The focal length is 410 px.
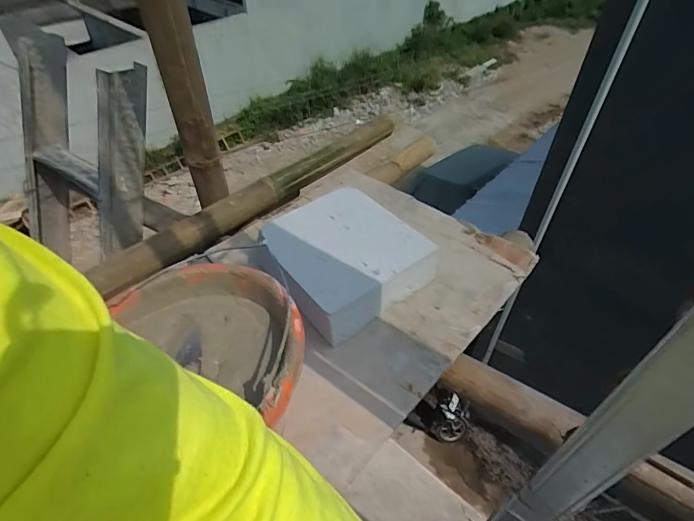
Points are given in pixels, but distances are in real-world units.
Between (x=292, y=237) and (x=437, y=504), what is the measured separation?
224.1cm

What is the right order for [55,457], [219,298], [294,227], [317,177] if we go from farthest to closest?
[317,177], [294,227], [219,298], [55,457]

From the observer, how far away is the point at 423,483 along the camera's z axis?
2.283 metres

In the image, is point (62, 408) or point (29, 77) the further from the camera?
point (29, 77)

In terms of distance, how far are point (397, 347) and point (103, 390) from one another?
1.476ft

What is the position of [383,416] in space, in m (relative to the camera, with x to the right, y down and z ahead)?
(0.044, 0.189, 0.502)

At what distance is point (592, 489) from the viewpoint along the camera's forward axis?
313 millimetres

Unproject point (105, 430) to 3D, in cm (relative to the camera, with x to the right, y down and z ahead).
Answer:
(-8.1, 5.7, 13.8)

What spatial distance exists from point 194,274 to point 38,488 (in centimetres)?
36.3

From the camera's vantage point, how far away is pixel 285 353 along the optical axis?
376mm

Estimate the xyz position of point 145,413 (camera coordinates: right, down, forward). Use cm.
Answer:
(-7.4, 5.6, 15.2)

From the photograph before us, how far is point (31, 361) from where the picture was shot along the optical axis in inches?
4.99

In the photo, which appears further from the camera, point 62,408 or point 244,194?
point 244,194

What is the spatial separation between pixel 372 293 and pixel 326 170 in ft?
1.621

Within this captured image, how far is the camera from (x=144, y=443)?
0.147 meters

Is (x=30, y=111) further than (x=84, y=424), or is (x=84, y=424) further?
(x=30, y=111)

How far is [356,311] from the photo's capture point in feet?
1.815

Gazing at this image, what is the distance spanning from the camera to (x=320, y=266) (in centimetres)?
58.0

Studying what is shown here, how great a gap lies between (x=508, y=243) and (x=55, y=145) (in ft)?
3.677

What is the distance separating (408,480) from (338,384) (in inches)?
81.95

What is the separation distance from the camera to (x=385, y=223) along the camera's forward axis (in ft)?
2.052

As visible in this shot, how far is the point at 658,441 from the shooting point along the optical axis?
0.813ft

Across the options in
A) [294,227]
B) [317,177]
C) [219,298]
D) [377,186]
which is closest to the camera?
[219,298]
